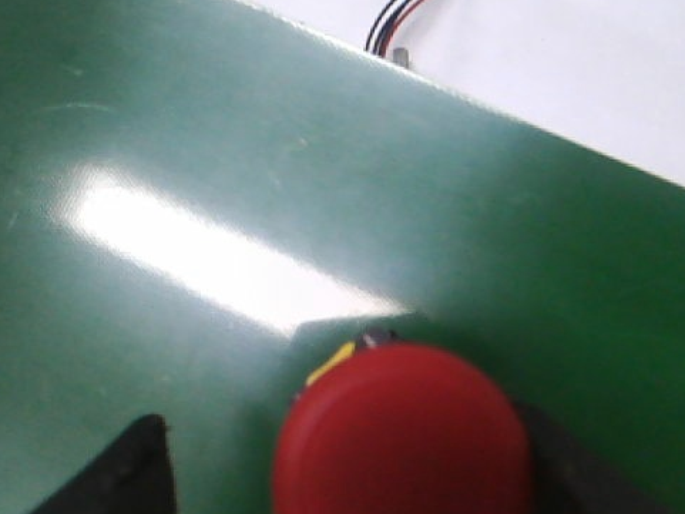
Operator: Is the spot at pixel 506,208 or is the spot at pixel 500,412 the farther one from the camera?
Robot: the spot at pixel 506,208
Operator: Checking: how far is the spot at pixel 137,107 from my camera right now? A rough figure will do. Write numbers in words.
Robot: one hundred ninety millimetres
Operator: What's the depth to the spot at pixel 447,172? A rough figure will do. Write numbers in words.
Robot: one hundred eighty-four millimetres
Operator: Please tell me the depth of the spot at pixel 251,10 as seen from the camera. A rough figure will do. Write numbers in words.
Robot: one hundred ninety-two millimetres
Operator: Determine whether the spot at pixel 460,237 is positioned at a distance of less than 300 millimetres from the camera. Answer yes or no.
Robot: yes
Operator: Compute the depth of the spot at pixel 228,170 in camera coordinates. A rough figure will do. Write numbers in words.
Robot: one hundred eighty-seven millimetres
